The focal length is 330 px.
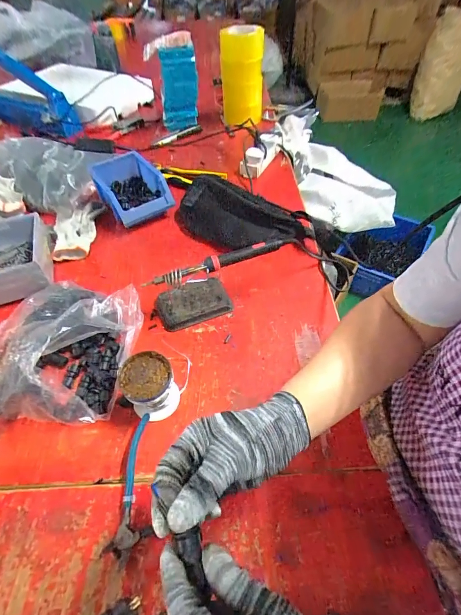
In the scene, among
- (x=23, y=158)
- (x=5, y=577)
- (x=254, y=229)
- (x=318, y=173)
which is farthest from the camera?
(x=318, y=173)

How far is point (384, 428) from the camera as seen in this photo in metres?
0.39

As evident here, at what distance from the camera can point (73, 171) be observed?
2.532 feet

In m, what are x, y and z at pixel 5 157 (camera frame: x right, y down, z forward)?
(-0.518, -0.345, 0.750)

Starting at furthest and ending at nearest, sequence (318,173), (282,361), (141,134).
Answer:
(318,173), (141,134), (282,361)

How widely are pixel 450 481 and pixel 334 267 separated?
0.41 m

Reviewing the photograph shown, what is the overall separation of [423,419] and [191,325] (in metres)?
0.34

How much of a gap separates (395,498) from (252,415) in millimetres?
227

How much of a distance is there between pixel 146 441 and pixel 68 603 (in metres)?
0.17

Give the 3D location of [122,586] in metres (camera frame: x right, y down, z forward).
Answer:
(-0.110, 0.282, 0.330)

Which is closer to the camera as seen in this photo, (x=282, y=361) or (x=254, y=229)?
(x=282, y=361)

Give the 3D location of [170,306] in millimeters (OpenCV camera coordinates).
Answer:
(-99, -1, 545)

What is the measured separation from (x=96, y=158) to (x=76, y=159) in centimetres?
5.2

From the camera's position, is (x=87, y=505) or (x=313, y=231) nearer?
(x=87, y=505)

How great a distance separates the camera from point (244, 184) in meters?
0.82

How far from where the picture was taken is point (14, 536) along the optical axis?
360 mm

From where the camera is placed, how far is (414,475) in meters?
0.33

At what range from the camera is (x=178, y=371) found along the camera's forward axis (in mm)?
496

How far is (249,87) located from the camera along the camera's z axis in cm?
90.5

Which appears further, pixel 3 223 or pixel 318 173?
pixel 318 173

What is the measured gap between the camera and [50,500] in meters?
0.38

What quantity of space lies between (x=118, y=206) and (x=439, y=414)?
0.64 m

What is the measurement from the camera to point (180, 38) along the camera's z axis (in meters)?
0.81
